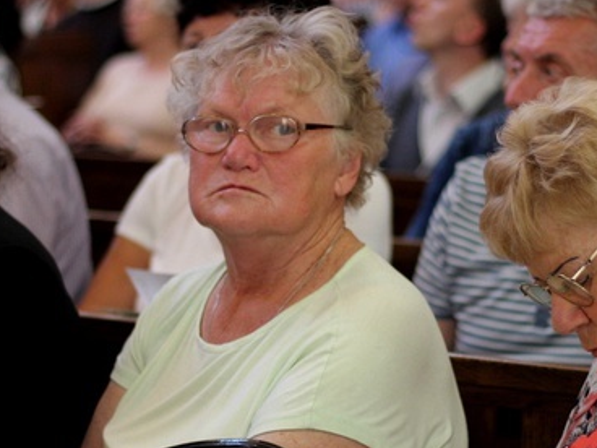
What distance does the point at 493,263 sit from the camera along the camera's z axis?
691 centimetres

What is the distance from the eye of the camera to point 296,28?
535 centimetres

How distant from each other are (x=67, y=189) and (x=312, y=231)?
2.81 m

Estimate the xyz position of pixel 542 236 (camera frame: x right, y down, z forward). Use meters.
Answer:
(0.33, 0.02, 4.31)

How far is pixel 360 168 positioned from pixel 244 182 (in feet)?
0.98

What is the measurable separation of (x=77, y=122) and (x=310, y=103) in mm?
9543

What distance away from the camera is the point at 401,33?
51.3 feet

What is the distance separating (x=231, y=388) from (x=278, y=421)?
362 millimetres

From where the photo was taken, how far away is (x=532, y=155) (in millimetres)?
4346

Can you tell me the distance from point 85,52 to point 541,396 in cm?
1222

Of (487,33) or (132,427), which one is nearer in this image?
(132,427)

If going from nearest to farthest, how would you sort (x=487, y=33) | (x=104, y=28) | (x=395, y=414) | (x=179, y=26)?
1. (x=395, y=414)
2. (x=179, y=26)
3. (x=487, y=33)
4. (x=104, y=28)

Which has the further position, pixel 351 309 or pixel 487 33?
pixel 487 33

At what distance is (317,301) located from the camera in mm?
5061

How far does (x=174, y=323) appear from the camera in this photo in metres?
5.54

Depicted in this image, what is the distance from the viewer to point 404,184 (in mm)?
10344

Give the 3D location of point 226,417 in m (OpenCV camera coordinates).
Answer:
(-0.11, 0.31, 5.02)

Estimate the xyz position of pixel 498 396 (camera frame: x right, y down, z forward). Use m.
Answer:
(0.35, 0.30, 5.55)

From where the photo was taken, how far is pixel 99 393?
20.5ft

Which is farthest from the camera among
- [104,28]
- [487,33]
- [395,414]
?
[104,28]

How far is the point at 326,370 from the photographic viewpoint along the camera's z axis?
4809 millimetres

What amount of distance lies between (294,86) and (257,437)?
2.24ft

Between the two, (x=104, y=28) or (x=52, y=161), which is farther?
(x=104, y=28)
